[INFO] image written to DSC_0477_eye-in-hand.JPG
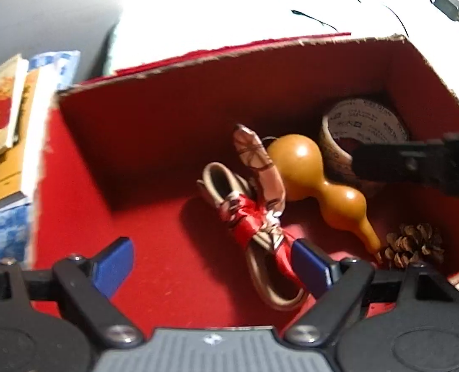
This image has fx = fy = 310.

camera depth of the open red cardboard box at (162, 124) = 26 cm
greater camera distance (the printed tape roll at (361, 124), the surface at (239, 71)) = The printed tape roll at (361, 124)
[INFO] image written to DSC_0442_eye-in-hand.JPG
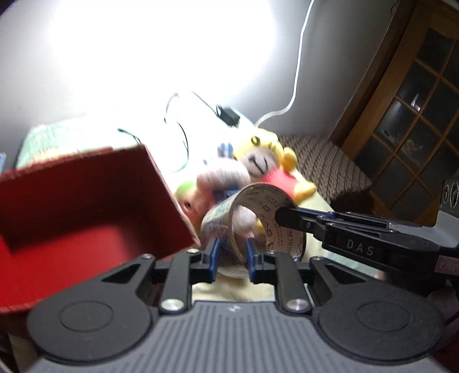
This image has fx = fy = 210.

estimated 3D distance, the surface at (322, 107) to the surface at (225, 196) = 114 cm
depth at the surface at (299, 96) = 99 cm
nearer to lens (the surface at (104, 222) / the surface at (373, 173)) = The surface at (104, 222)
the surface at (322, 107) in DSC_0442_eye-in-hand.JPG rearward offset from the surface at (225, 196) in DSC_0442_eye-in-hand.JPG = 86 cm
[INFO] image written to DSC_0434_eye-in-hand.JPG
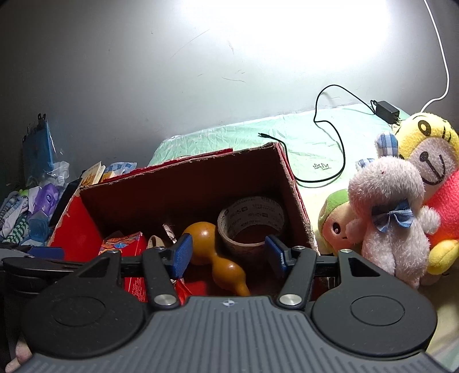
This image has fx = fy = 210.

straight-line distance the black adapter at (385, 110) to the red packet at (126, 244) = 66 cm
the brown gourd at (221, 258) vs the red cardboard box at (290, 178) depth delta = 6 cm
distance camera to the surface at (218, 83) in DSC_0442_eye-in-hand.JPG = 71 cm
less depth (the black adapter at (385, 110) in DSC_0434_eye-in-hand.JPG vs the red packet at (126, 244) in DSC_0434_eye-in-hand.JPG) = The red packet
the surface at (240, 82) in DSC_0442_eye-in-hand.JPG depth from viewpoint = 76 cm
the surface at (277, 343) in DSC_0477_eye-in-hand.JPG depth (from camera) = 6 cm
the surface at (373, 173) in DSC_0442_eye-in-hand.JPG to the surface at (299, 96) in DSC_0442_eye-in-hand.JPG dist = 90 cm
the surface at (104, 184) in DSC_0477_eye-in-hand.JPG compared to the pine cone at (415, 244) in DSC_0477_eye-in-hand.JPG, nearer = The pine cone at (415, 244) in DSC_0477_eye-in-hand.JPG
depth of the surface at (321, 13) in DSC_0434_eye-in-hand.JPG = 39 cm
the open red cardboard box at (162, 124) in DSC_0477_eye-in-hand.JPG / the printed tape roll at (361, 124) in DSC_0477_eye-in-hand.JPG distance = 20 cm
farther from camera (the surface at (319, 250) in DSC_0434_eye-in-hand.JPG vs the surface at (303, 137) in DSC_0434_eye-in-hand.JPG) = The surface at (303, 137) in DSC_0434_eye-in-hand.JPG
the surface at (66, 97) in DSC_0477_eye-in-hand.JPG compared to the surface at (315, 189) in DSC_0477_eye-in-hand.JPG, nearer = The surface at (66, 97) in DSC_0477_eye-in-hand.JPG
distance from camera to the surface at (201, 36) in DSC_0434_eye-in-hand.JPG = 46 cm
